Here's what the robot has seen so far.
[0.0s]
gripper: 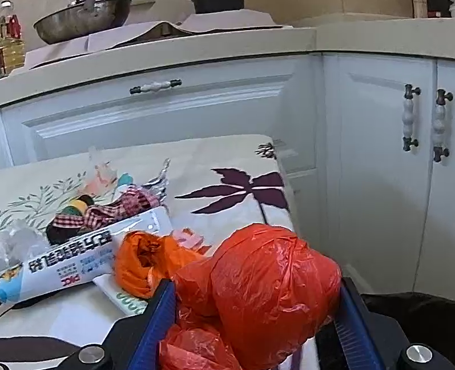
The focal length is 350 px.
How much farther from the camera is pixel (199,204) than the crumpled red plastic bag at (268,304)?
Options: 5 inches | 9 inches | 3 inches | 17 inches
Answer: 9 inches
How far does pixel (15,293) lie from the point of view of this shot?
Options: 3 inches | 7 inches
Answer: 7 inches
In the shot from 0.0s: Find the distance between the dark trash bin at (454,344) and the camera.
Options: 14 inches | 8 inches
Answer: 14 inches
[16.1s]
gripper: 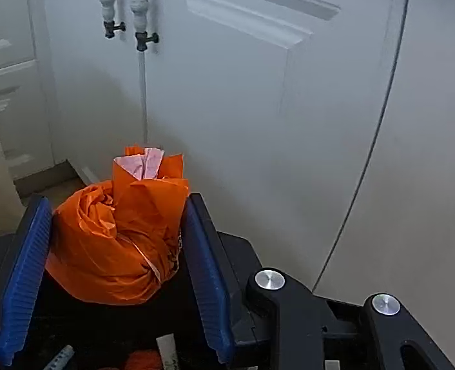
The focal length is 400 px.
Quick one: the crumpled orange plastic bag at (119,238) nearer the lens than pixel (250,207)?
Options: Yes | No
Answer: Yes
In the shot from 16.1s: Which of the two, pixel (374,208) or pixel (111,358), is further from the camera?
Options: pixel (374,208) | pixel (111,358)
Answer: pixel (111,358)
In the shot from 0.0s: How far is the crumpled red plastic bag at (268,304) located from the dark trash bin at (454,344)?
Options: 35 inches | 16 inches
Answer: 16 inches
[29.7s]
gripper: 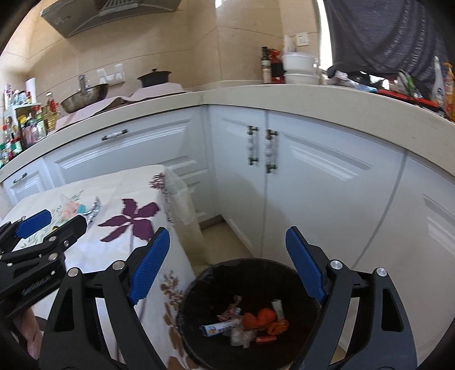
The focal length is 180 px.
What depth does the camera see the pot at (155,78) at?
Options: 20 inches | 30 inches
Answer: 30 inches
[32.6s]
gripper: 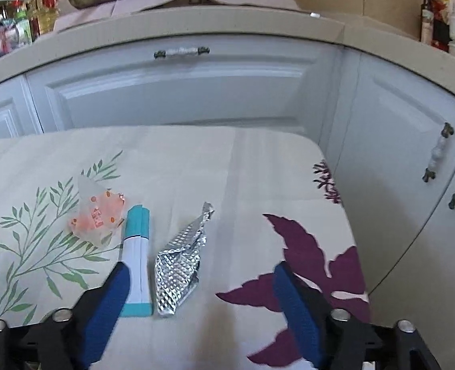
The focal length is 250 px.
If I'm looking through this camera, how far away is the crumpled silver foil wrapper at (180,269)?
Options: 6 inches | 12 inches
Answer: 6 inches
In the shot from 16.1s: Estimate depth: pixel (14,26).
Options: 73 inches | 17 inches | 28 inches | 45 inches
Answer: 28 inches
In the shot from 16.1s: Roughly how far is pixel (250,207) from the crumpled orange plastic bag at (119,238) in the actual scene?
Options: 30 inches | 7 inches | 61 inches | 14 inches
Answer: 14 inches
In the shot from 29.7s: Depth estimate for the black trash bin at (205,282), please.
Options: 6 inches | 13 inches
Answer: 13 inches
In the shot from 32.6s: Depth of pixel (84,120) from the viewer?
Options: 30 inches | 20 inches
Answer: 20 inches
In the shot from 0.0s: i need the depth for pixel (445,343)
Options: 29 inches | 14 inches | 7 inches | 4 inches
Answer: 14 inches
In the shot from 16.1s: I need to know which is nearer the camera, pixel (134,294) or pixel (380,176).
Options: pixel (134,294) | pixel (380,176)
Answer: pixel (134,294)
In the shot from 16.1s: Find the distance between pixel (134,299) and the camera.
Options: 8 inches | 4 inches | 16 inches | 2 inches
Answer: 4 inches
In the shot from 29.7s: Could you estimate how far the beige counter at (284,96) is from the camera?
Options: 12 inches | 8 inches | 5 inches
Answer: 12 inches
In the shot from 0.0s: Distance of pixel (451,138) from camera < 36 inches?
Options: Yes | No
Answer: Yes
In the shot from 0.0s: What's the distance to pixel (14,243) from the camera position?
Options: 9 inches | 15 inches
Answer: 9 inches
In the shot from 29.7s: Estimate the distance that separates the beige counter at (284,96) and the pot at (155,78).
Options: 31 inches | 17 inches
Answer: 31 inches
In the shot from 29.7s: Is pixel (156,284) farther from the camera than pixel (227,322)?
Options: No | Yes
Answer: No
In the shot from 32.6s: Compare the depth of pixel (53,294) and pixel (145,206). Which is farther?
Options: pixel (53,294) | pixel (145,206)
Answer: pixel (145,206)
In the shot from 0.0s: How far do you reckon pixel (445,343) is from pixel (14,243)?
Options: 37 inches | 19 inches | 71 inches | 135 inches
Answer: 19 inches
